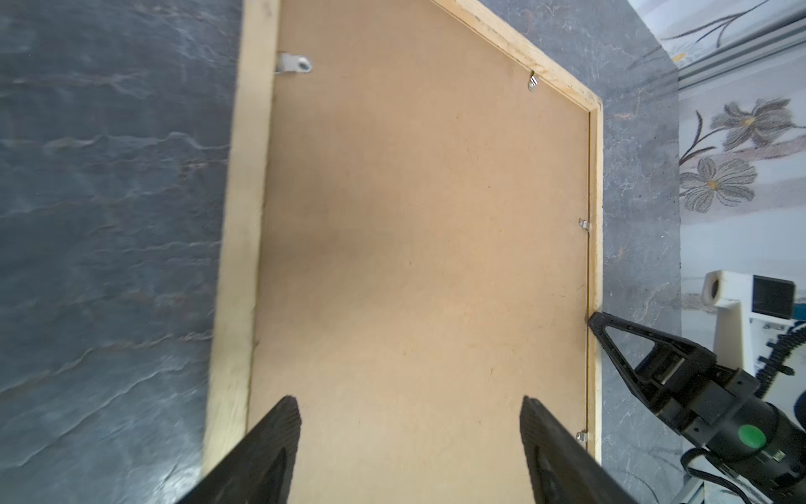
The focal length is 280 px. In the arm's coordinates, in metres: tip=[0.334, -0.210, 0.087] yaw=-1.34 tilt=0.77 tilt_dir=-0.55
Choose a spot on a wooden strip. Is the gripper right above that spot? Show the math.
Wooden strip: at (233, 331)
Where the gripper would land: (334, 355)
Offset right in the image ≈ -0.047 m
Offset up in the image ≈ 0.017 m
Image right, in the arm's axes = (cos(yaw), sin(yaw)) = (cos(-1.34), sin(-1.34)) = (0.229, -0.973)
Image up, in the arm's axes = (-sin(yaw), cos(yaw)) = (0.973, 0.229)
Move = offset right · image right + offset up · image up = -0.047 · (0.229, -0.973) + 0.017 · (0.973, 0.229) = (0.006, 0.050) m
New position = tip + move = (0.334, -0.210) + (0.006, 0.050) = (0.340, -0.160) m
Distance to move = √(0.006² + 0.050²) = 0.050 m
Lined up (within 0.02 m)? 0.050 ≥ 0.02, so no
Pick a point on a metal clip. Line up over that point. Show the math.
Metal clip: at (289, 61)
Where the gripper would land: (334, 355)
Offset right in the image ≈ -0.027 m
Offset up in the image ≈ 0.145 m
Image right, in the arm's axes = (cos(yaw), sin(yaw)) = (cos(-1.34), sin(-1.34)) = (0.229, -0.973)
Image up, in the arm's axes = (-sin(yaw), cos(yaw)) = (0.973, 0.229)
Move = offset right · image right + offset up · image up = -0.027 · (0.229, -0.973) + 0.145 · (0.973, 0.229) = (0.135, 0.059) m
New position = tip + move = (0.334, -0.210) + (0.135, 0.059) = (0.469, -0.151) m
Distance to move = √(0.135² + 0.059²) = 0.147 m
Lined up before the move (within 0.02 m)? 0.147 ≥ 0.02, so no
